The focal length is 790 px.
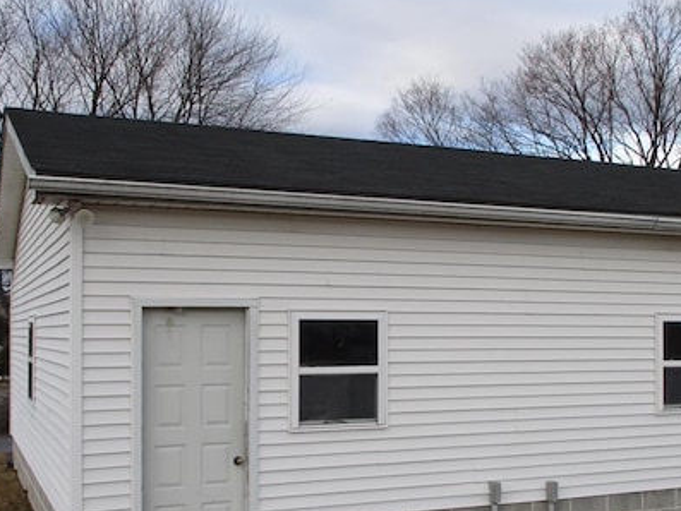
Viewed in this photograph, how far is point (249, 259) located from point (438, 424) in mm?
2128

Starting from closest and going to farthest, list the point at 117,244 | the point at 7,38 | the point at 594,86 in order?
1. the point at 117,244
2. the point at 7,38
3. the point at 594,86

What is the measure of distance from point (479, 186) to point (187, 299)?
303 centimetres

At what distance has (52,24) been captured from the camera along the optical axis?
2663 cm

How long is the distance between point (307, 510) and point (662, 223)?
13.6 ft

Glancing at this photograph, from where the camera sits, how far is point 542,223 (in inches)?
273

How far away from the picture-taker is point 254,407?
5985mm

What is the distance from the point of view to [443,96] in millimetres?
33239

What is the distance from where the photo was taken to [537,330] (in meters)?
7.07

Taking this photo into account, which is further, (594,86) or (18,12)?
(594,86)

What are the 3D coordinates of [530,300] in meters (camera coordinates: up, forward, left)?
(-0.41, 7.06, -1.70)

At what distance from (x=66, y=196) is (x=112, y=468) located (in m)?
1.96

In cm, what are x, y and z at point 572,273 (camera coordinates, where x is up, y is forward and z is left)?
(-17, 723, -211)

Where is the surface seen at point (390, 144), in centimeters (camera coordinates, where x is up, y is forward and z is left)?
(133, 966, -60)

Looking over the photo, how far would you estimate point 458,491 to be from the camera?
6.64 m

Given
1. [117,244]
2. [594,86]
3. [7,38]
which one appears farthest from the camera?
[594,86]

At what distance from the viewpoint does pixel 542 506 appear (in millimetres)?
6940

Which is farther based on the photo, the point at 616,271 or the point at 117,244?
the point at 616,271

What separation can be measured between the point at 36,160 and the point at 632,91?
28869mm

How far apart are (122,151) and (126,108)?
2189 cm

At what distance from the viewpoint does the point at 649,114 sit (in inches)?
1199

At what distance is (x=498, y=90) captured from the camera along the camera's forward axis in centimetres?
3234

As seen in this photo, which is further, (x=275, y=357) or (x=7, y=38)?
(x=7, y=38)
